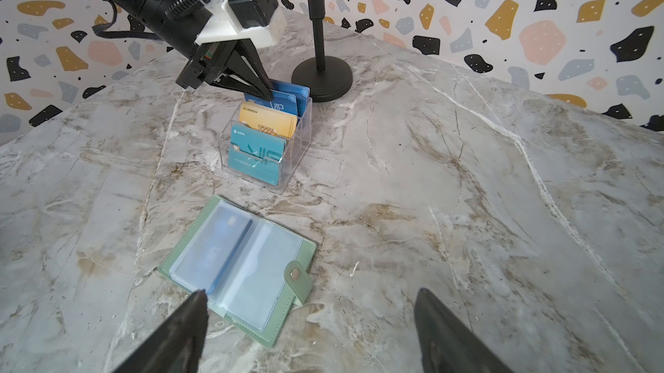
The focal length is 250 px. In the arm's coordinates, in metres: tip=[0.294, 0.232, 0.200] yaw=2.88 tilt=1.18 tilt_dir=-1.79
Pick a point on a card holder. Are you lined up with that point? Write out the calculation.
Card holder: pixel (295, 282)
Spot straight below the gripper: (330, 354)
Offset right in the image ~ -0.030 m
Offset up in the image ~ 0.051 m
Image right, in the arm's axes = (cos(yaw), sin(yaw)) = (cos(2.88), sin(2.88)) = (-0.966, 0.259)
Image up, in the arm's axes = (-sin(yaw), cos(yaw)) = (-0.259, -0.966)
Move = offset right * image right + offset up * image up = -0.030 * (-0.966, 0.259) + 0.051 * (-0.259, -0.966) = (0.016, -0.057) m
New position = tip + move = (0.294, 0.232) + (0.016, -0.057) = (0.310, 0.175) m
Length of the move = sqrt(0.016**2 + (-0.057)**2) = 0.059 m
Lined up (within 0.02 m)? 0.059 >= 0.02, so no
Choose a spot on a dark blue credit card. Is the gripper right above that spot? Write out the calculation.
Dark blue credit card: pixel (225, 237)
Spot straight below the gripper: (330, 354)
Offset right in the image ~ -0.117 m
Offset up in the image ~ 0.106 m
Image right, in the arm's axes = (cos(yaw), sin(yaw)) = (cos(2.88), sin(2.88)) = (-0.966, 0.259)
Image up, in the arm's axes = (-sin(yaw), cos(yaw)) = (-0.259, -0.966)
Move = offset right * image right + offset up * image up = -0.117 * (-0.966, 0.259) + 0.106 * (-0.259, -0.966) = (0.086, -0.133) m
New position = tip + move = (0.294, 0.232) + (0.086, -0.133) = (0.380, 0.099) m
Length of the move = sqrt(0.086**2 + (-0.133)**2) = 0.158 m
Lined up (within 0.02 m)? 0.158 >= 0.02, so no
